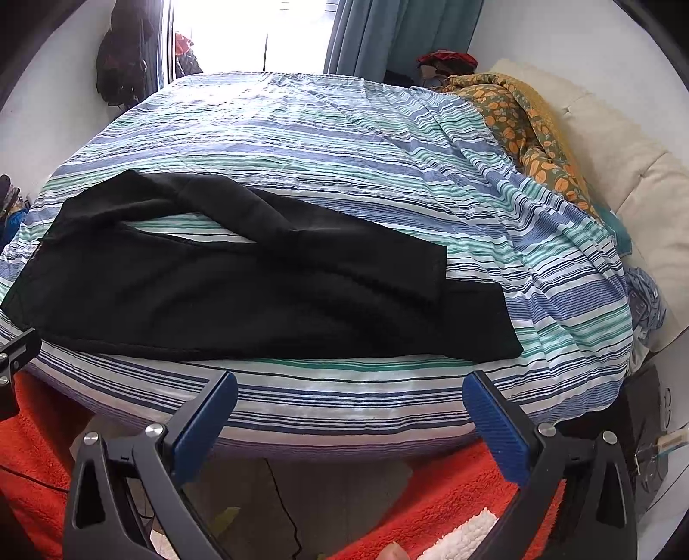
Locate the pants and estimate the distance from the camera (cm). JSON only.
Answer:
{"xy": [241, 293], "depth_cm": 30.8}

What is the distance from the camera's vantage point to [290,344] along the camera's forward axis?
0.921 feet

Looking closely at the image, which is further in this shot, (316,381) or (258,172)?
(258,172)

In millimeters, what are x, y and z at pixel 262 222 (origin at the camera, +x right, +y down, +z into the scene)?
(-124, -106, 357)

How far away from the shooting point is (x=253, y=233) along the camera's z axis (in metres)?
0.358

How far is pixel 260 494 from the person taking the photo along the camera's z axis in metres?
0.532

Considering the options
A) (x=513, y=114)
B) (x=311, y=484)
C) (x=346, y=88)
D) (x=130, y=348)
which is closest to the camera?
(x=130, y=348)

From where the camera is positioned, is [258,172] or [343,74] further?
[343,74]

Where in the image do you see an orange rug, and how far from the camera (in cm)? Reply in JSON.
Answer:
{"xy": [435, 496], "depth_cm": 20.0}

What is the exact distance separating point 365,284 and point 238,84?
51.94 inches

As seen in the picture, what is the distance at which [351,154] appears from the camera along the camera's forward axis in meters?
0.606

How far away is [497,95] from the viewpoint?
0.703 meters

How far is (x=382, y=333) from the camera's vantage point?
0.307m

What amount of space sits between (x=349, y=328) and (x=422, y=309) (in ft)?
0.322

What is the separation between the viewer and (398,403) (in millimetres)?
265

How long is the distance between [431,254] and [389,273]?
0.088 m

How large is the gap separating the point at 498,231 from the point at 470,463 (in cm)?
45.2

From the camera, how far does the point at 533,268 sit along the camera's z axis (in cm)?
43.8

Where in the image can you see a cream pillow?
(612, 164)

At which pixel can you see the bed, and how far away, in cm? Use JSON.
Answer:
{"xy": [345, 142], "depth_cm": 64.8}

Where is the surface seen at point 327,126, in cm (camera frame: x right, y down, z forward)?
(-6.6, -53.0, 70.6)
